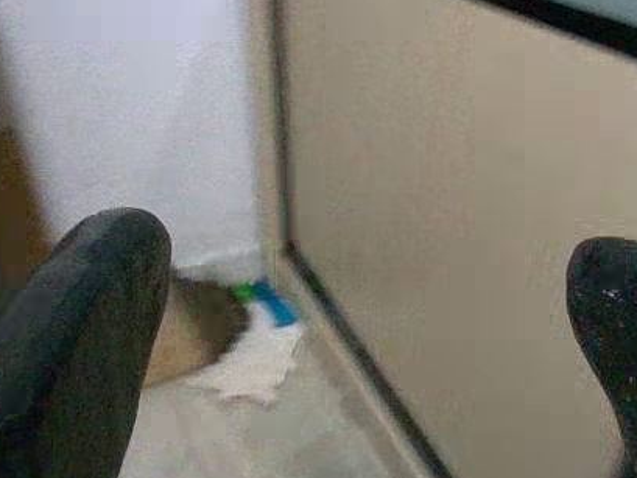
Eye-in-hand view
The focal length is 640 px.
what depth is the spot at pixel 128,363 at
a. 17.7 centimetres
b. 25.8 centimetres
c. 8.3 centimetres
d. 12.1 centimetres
c
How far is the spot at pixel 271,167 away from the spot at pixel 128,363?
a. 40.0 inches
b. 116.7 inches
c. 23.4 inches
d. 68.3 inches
a
